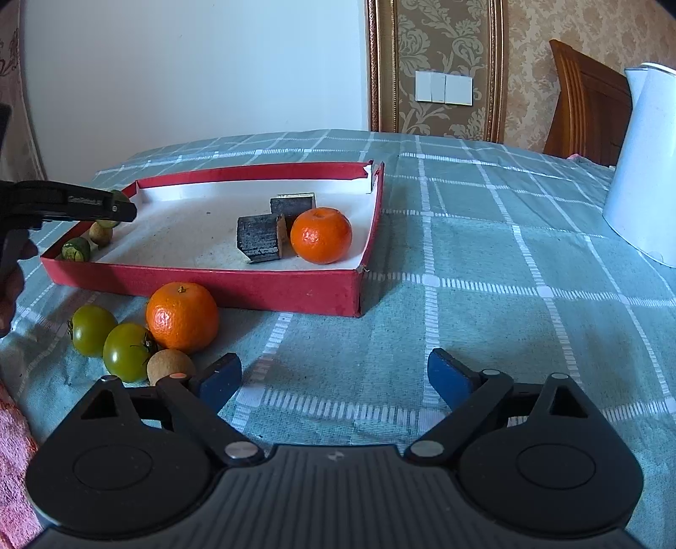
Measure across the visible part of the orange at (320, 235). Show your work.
Real size ≈ 4.3 cm
Edges: (290, 235), (351, 235)
Size in the image = 351 - 290 = 61 px
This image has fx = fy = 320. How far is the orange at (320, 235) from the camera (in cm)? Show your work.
Distance = focal length · real size / size in the image = 320 · 4.3 / 61 = 22.6 cm
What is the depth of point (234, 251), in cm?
25.0
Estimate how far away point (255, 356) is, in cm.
16.6
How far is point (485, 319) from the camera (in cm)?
17.9
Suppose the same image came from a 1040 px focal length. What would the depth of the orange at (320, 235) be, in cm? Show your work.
Distance = focal length · real size / size in the image = 1040 · 4.3 / 61 = 73.3 cm
